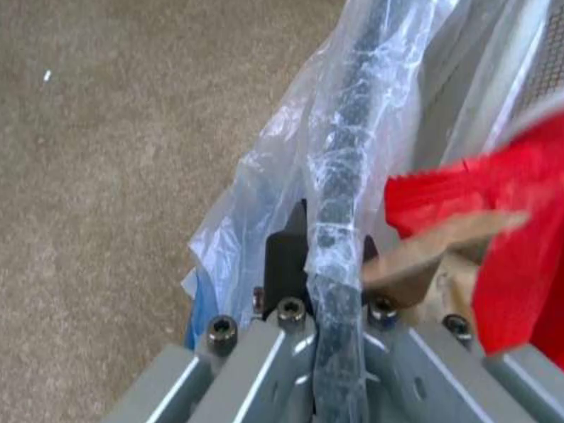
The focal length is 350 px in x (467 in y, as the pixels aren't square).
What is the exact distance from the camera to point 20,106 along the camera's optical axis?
408mm

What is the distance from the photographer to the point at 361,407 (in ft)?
0.315

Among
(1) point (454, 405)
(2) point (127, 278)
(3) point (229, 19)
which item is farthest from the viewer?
(3) point (229, 19)

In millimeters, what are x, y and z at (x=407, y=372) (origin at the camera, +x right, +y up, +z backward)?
(33, -31, -89)

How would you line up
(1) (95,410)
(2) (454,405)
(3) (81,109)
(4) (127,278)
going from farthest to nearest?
(3) (81,109) > (4) (127,278) > (1) (95,410) > (2) (454,405)

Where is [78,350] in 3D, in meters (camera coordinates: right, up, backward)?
(-0.197, -0.101, -0.332)

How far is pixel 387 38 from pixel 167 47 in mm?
414

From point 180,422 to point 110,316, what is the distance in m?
0.312

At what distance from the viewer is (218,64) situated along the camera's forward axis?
1.534 feet

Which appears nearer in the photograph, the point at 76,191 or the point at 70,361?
the point at 70,361

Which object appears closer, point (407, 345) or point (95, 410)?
point (407, 345)

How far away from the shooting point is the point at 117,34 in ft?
1.510

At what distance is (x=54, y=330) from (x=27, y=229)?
0.090 m

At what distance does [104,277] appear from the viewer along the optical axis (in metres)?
0.358

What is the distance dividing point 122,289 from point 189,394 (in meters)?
0.313

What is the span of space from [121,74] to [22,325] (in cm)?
24.4

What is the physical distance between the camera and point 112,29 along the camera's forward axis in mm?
462

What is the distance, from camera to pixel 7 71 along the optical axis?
0.420m

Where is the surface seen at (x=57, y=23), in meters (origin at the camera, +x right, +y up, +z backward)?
(-0.289, 0.182, -0.453)

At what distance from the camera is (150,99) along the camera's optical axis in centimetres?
43.5

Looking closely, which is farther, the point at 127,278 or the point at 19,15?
the point at 19,15

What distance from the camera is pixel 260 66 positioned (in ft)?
1.564

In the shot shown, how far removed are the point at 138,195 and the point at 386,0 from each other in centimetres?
34.2
